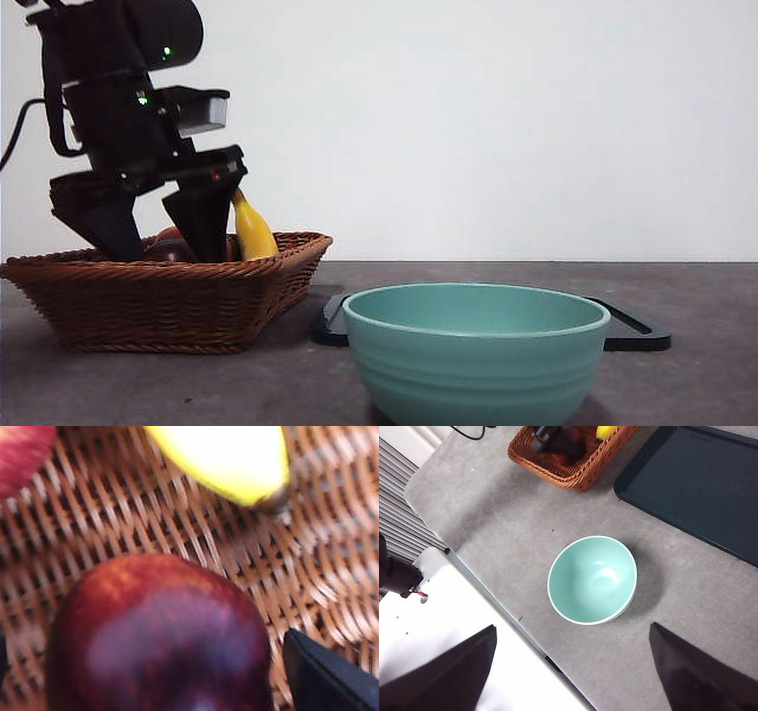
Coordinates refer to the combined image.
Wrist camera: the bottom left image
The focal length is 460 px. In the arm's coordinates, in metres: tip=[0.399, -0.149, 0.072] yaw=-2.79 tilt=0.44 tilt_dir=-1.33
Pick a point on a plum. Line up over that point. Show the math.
Plum: pixel (159, 664)
Going straight down, the gripper lands at: (150, 643)
Offset right in the picture ≈ 0.001 m
Offset up in the picture ≈ 0.000 m
Picture right, in the arm's axes = (cos(yaw), sin(yaw)) = (cos(-2.79), sin(-2.79)) = (-0.939, -0.344)
Picture up, in the arm's axes = (-sin(yaw), cos(yaw)) = (0.344, -0.939)
Move = offset right × picture right + offset up × picture up = 0.001 × (-0.939, -0.344) + 0.000 × (0.344, -0.939) = (-0.001, 0.000) m
Goal = tip + move = (0.399, -0.149) + (-0.001, 0.000) = (0.398, -0.149) m
Distance to move = √((-0.001)² + 0.000²) = 0.001 m
Lined up to begin with (within 0.02 m)? 0.001 < 0.02, so yes
